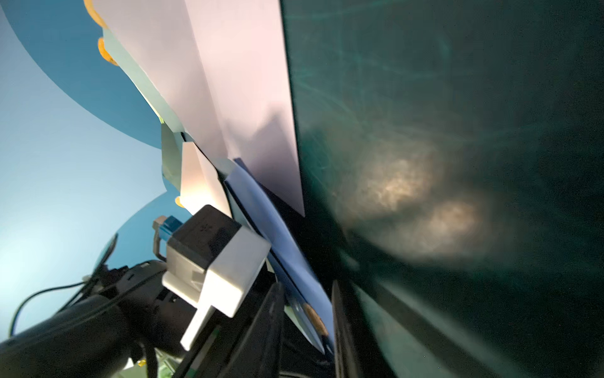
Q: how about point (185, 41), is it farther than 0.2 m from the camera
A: No.
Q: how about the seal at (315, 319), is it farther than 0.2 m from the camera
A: No.
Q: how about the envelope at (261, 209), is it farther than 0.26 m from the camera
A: No.
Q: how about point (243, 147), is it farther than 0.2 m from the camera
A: No.
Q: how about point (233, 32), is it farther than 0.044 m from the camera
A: Yes.
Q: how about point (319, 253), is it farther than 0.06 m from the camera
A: Yes.
